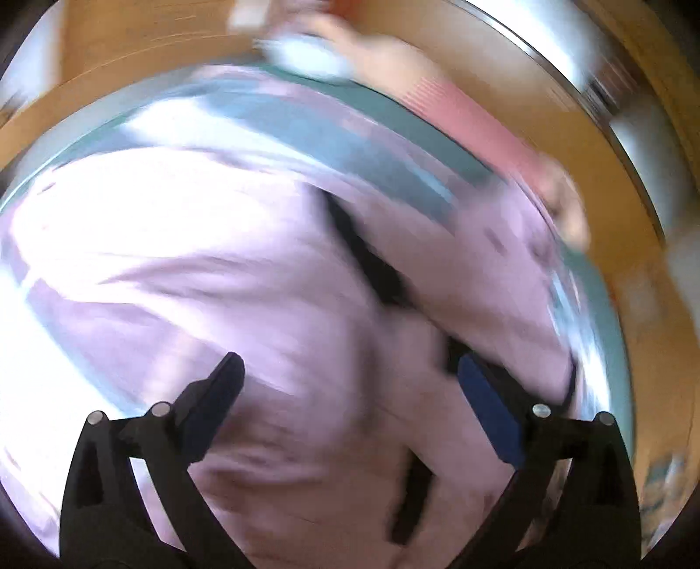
the surface at (251, 311) observed depth: 181 mm.
which farther the surface at (445, 98) vs the surface at (369, 467): The surface at (445, 98).
proximity winner the surface at (227, 457) vs the surface at (431, 79): The surface at (227, 457).
estimated depth of the surface at (272, 347): 182 mm.
range the surface at (251, 311) to the surface at (445, 98): 833 mm.
